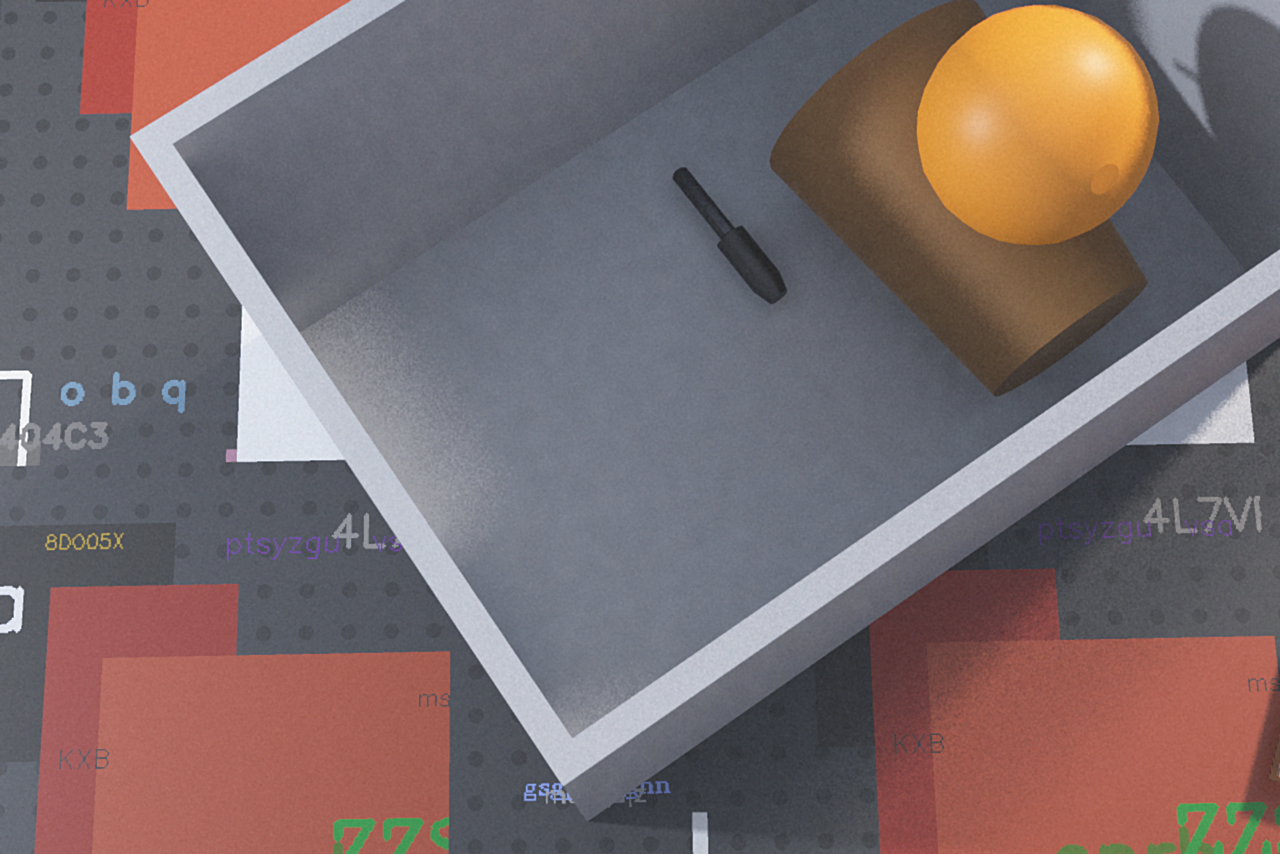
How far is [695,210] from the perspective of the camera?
657 millimetres

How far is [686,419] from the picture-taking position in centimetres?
63.8

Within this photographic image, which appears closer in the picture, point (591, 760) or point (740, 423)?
point (591, 760)

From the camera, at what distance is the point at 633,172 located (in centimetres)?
66.1

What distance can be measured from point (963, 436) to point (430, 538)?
240 mm

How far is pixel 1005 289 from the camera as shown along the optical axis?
22.63 inches

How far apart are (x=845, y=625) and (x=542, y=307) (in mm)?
164

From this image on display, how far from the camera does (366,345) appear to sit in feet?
2.117

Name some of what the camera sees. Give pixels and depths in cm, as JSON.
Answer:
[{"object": "cup", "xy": [917, 237], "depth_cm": 58.4}]

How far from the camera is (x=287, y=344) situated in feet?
1.544

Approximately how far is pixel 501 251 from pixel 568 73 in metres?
0.080

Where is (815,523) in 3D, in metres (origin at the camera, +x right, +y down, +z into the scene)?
(0.059, 0.032, 0.629)

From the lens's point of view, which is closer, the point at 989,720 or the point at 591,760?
the point at 591,760

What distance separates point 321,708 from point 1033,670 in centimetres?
23.4

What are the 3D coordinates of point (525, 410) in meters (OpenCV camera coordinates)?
(-0.039, -0.006, 0.639)

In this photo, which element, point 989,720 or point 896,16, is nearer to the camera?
point 989,720

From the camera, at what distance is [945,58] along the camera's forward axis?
0.535m

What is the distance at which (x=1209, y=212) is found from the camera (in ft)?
2.129
